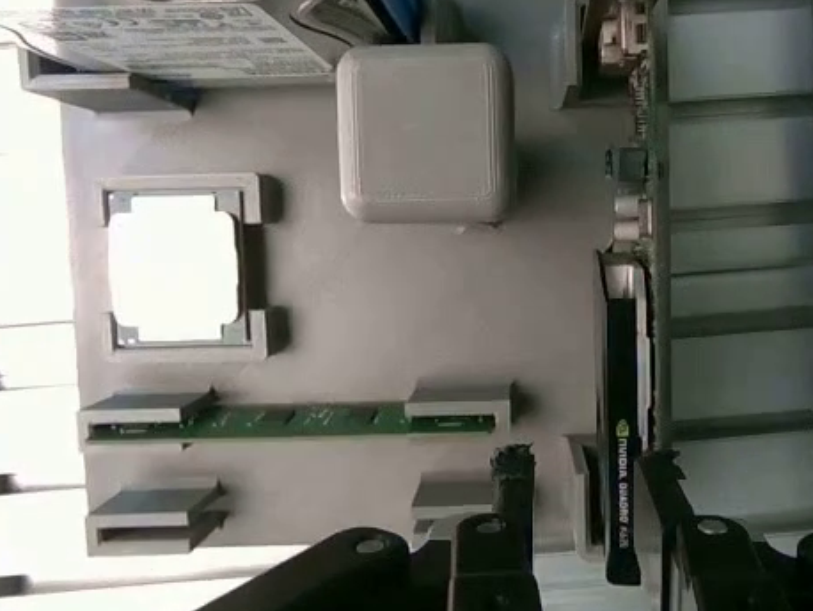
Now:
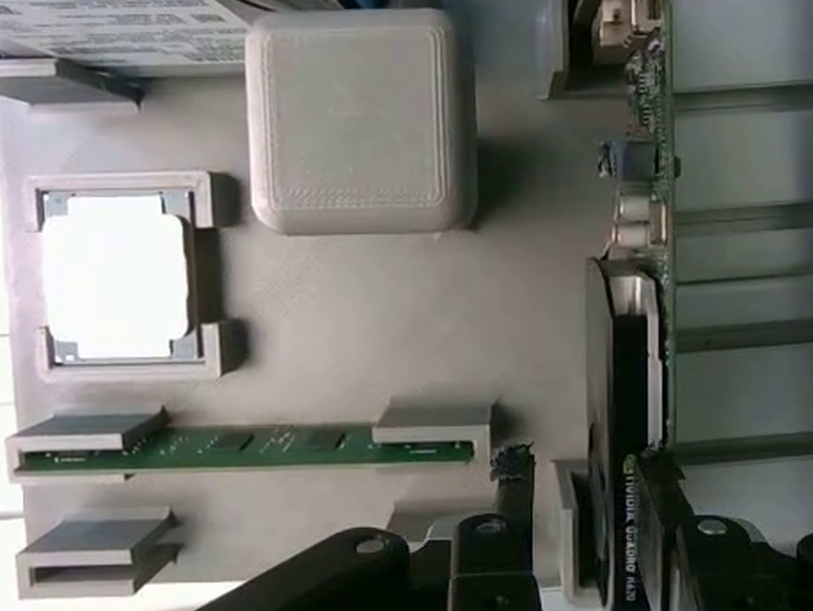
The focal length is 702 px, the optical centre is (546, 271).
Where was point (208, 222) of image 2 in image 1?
[256, 219]
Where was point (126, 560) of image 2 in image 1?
[183, 522]
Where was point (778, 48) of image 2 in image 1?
[770, 62]
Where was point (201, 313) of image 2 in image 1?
[249, 300]
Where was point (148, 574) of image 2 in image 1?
[199, 537]
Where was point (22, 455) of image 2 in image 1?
[91, 427]
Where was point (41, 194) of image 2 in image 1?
[107, 193]
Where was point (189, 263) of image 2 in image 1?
[239, 256]
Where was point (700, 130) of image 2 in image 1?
[700, 136]
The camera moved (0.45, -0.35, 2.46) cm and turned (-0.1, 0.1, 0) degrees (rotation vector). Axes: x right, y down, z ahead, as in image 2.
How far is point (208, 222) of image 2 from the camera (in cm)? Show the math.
Same point in image 1: (256, 219)
Lens distortion: small
Corrected for the turn = (256, 219) rotated by (0.1, -0.1, 0) degrees = (255, 218)
Parallax in x = 255 - 208 = 47 px
Pixels from centre = 255 - 546 = -291 px
Depth = (focal length · move right - pixels from centre · move ahead) / parallax = (702 · 0.45 - (-291) · 2.46) / 47 = (315.9 - (-715.86)) / 47 = 1031.76 / 47 = 22.0 cm
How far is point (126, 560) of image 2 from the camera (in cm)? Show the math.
Same point in image 1: (183, 522)
Lens distortion: small
Corrected for the turn = (183, 522) rotated by (0.1, -0.1, 0) degrees = (182, 521)
Parallax in x = 182 - 126 = 56 px
Pixels from centre = 182 - 546 = -364 px
Depth = (focal length · move right - pixels from centre · move ahead) / parallax = (702 · 0.45 - (-364) · 2.46) / 56 = (315.9 - (-895.44)) / 56 = 1211.34 / 56 = 21.6 cm
